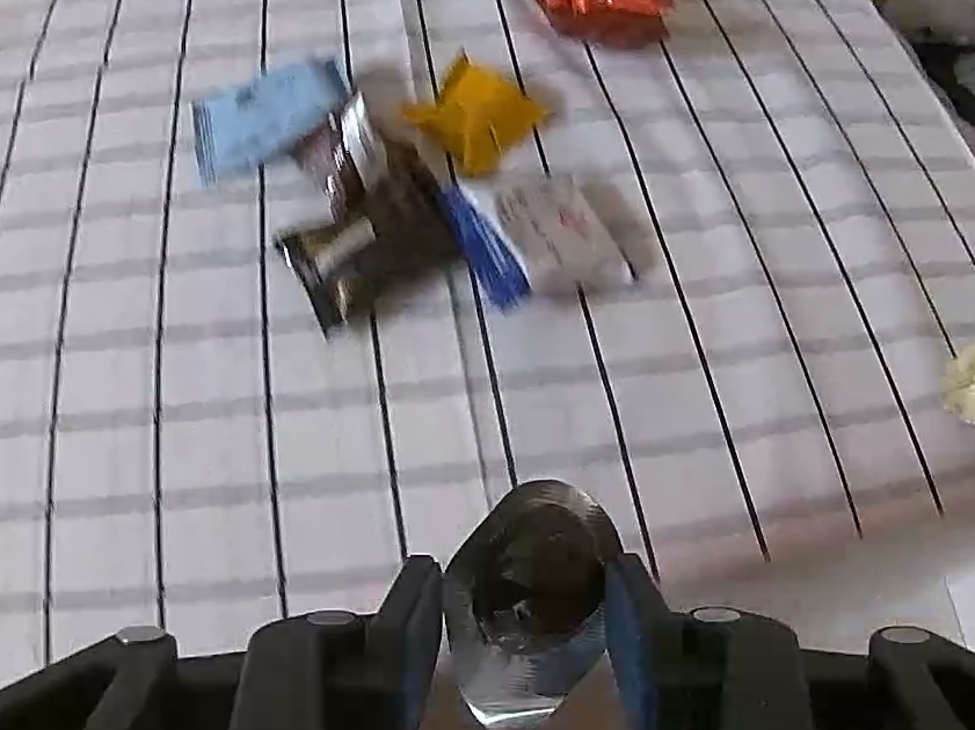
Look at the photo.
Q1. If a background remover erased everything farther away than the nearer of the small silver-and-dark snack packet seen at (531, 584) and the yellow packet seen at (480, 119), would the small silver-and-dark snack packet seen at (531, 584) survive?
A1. Yes

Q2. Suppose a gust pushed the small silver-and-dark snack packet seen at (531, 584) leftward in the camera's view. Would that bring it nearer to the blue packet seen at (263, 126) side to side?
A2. Yes

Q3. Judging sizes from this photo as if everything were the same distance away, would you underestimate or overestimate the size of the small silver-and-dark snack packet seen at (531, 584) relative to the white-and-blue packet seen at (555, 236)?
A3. Overestimate

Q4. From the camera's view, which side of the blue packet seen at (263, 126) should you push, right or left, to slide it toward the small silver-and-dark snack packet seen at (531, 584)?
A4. Left

